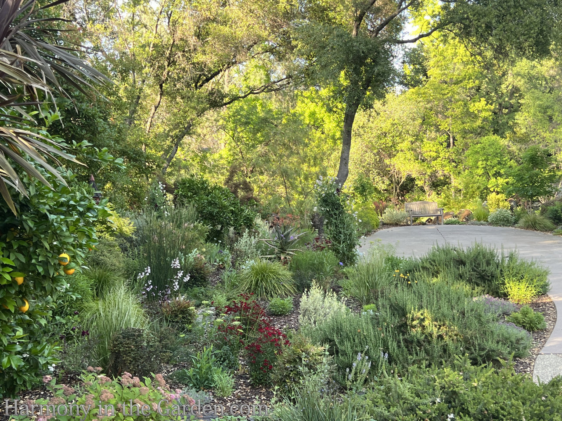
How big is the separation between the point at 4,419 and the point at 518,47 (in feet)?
34.6

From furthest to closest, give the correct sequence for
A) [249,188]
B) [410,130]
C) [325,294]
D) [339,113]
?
[410,130]
[339,113]
[249,188]
[325,294]

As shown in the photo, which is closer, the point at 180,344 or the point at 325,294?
the point at 180,344

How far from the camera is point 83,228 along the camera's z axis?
2.82m

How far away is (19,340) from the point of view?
279 centimetres

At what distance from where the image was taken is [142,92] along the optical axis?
12.9 metres

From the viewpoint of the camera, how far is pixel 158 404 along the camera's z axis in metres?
2.45

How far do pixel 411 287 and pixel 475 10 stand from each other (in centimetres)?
671

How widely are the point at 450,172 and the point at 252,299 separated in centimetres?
1911

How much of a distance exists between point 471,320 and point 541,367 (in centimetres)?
67

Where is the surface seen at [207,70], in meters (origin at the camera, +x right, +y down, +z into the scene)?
(-2.39, -4.57, 13.91)

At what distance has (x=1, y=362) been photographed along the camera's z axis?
2.61m

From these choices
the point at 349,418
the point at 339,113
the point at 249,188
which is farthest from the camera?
the point at 339,113

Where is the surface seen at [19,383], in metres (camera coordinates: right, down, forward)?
(-1.79, 1.19, 2.91)

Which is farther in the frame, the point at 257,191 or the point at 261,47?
the point at 257,191

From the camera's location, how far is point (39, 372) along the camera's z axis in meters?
3.20

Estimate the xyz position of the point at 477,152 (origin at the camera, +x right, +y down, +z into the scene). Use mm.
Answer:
(9641, -2861, 20938)

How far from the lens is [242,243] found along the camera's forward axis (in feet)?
25.8

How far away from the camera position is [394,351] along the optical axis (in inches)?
147

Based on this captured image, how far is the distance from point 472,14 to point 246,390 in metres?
9.13

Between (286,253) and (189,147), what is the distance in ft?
37.8

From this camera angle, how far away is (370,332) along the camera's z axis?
12.3 ft

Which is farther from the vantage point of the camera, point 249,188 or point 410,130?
point 410,130
